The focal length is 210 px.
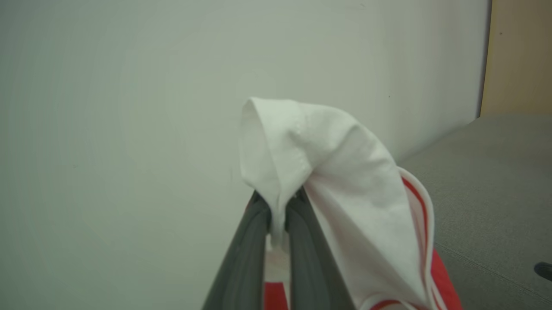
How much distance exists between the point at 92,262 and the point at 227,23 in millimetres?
580

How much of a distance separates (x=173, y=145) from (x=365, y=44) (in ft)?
2.093

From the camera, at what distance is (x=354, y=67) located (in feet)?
2.165

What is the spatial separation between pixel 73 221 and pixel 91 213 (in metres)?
0.033

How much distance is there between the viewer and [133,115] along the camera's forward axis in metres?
0.400

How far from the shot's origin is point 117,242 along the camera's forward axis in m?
0.435

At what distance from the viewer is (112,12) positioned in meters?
0.341

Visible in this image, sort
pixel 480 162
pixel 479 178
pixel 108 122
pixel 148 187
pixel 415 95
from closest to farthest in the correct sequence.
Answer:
pixel 108 122 < pixel 148 187 < pixel 479 178 < pixel 480 162 < pixel 415 95

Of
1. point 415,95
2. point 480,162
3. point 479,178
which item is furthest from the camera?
point 415,95

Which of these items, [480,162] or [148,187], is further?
[480,162]

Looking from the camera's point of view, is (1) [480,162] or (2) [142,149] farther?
(1) [480,162]

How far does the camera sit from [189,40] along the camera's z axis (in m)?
0.413

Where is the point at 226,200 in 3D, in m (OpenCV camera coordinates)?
(-0.134, 0.094, 0.545)

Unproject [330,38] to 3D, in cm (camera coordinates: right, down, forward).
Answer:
(14.6, -35.5, 58.0)

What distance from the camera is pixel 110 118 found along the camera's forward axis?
382 millimetres

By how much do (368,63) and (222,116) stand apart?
51.8 centimetres

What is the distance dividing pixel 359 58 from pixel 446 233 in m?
0.539

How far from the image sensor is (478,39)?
3.209ft

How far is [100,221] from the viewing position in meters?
0.412

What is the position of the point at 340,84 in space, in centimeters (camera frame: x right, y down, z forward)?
(19.4, -24.8, 64.8)

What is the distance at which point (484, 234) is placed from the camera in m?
0.391

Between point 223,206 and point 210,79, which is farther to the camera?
point 223,206

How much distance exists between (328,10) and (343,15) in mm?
58
